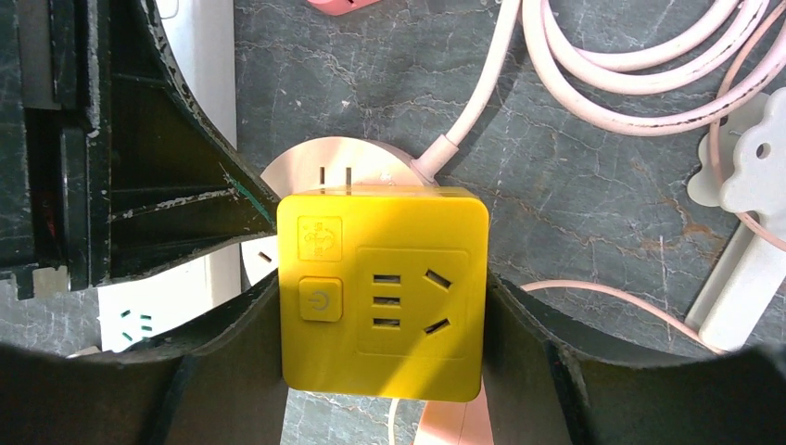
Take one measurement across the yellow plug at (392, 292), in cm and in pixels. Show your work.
Actual size ≈ 5.7 cm
Edge pixels: (281, 290), (484, 295)
Size in pixels = √((484 − 281)² + (295 − 290)²) = 203 px
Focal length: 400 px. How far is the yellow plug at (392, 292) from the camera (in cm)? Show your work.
Depth = focal length × actual size / size in pixels = 400 × 5.7 / 203 = 11.2 cm
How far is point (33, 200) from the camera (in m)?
0.10
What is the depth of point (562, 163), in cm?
17.7
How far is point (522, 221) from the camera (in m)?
0.19
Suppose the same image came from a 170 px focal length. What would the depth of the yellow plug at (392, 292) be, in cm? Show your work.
Depth = focal length × actual size / size in pixels = 170 × 5.7 / 203 = 4.8 cm
